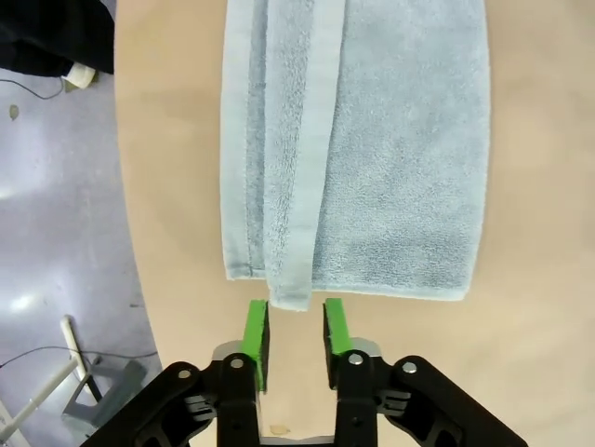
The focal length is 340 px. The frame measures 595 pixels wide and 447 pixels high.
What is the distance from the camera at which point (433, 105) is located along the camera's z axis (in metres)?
0.182

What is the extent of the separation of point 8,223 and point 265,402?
1.821m

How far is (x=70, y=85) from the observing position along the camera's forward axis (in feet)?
3.513

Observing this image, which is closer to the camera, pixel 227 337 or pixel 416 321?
pixel 416 321

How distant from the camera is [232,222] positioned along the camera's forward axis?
8.71 inches

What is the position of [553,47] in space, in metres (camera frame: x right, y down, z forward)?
(0.181, -0.128, 0.160)

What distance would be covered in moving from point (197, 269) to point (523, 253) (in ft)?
0.781

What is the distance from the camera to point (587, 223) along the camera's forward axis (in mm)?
192

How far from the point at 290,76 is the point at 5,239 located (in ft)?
6.441

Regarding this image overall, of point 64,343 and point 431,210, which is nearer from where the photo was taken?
point 431,210

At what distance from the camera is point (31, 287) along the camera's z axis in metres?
1.403

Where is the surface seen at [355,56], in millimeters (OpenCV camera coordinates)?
(36, -104, 181)

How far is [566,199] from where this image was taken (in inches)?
7.47

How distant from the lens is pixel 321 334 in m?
0.239

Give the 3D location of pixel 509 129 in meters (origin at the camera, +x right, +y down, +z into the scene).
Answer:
(0.140, -0.066, 0.183)

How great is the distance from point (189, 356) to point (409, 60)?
0.273 meters

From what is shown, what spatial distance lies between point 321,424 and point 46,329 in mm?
1909

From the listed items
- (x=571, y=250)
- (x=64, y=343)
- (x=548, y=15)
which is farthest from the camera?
(x=64, y=343)

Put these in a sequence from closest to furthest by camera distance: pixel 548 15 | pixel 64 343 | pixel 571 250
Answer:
1. pixel 548 15
2. pixel 571 250
3. pixel 64 343

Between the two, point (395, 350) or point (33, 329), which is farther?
point (33, 329)

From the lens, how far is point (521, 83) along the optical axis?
0.173 m

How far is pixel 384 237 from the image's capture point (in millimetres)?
209

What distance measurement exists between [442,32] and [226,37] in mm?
133
